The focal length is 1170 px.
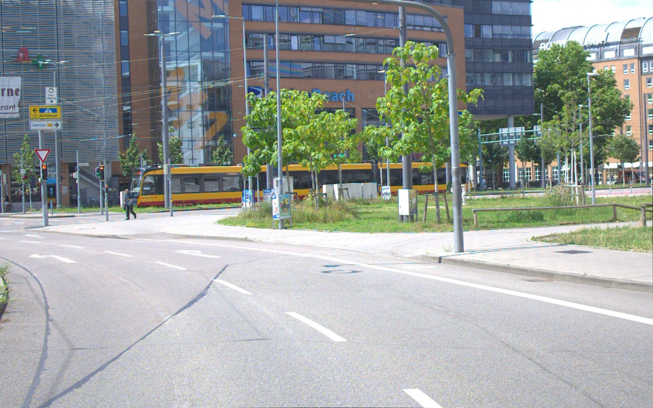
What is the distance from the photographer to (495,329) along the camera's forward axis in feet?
42.5

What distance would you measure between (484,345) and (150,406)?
423 cm

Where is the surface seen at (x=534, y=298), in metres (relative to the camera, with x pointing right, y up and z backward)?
(3.00, -1.39, -16.61)

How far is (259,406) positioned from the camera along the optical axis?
27.5 ft

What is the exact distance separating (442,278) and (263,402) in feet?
40.4

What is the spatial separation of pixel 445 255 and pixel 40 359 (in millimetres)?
15251

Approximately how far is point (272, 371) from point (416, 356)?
162 cm

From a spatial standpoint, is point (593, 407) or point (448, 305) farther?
point (448, 305)

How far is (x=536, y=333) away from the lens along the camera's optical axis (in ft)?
41.0

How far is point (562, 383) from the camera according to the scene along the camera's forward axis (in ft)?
30.7

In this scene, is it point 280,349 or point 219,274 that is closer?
point 280,349

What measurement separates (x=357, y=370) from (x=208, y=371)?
130 cm

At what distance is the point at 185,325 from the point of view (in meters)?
13.6

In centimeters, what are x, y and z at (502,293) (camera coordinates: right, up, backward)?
(267, -140, -1744)

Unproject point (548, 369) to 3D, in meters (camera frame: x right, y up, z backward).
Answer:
(1.95, -1.46, -10.14)

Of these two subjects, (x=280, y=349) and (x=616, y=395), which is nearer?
(x=616, y=395)

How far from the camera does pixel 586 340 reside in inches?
464

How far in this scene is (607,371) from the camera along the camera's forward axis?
9753mm

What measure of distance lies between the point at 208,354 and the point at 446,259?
13860 millimetres

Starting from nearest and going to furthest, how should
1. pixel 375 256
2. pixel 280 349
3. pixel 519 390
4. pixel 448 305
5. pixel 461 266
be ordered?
pixel 519 390 < pixel 280 349 < pixel 448 305 < pixel 461 266 < pixel 375 256

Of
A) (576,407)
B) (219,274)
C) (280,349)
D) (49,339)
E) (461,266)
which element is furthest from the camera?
(461,266)

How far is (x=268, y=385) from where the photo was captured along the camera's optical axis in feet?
30.5

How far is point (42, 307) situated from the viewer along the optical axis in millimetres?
16141
